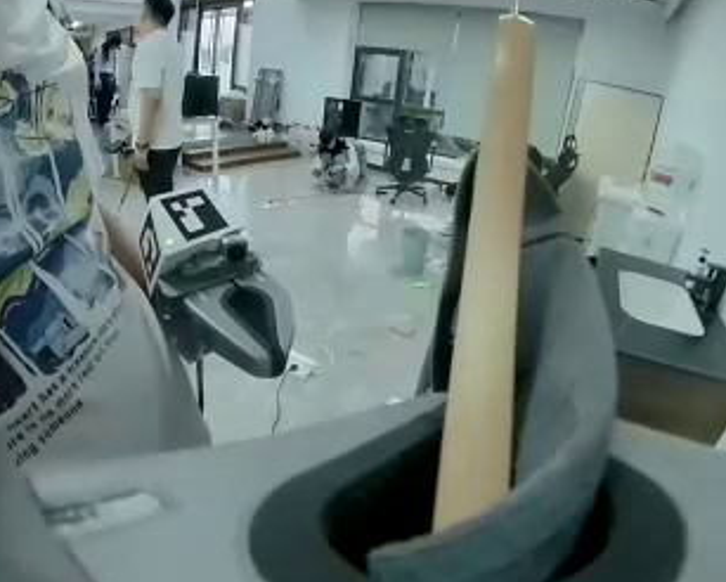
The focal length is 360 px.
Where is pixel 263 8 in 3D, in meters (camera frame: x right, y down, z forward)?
(-2.018, -4.568, 5.085)

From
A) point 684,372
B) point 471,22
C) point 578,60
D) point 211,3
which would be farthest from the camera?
point 211,3

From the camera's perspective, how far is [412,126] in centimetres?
344.8

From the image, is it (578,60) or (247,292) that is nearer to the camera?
(247,292)

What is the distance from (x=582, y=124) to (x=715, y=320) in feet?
10.26

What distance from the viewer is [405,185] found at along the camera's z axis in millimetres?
4016

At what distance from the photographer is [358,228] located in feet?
10.85

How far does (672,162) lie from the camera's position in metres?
1.38

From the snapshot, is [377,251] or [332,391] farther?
[377,251]

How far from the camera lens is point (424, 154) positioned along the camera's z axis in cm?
364.5

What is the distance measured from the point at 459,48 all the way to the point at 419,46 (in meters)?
0.60

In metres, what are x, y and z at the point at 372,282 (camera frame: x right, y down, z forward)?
(0.062, -0.055, 2.528)

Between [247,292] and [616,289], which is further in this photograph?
[616,289]

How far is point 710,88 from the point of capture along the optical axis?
4.030 feet

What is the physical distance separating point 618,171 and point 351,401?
3.45m

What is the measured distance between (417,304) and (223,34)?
5.98 metres

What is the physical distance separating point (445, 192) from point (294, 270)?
242.9 centimetres

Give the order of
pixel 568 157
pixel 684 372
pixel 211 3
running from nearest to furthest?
pixel 684 372 → pixel 568 157 → pixel 211 3

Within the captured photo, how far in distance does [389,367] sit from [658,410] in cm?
126.0

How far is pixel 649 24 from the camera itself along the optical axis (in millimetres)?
2318

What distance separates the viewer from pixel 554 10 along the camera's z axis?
2874 mm

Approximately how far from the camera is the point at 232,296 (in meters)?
0.35

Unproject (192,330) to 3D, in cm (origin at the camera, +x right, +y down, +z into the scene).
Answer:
(-16.1, 3.9, 35.1)
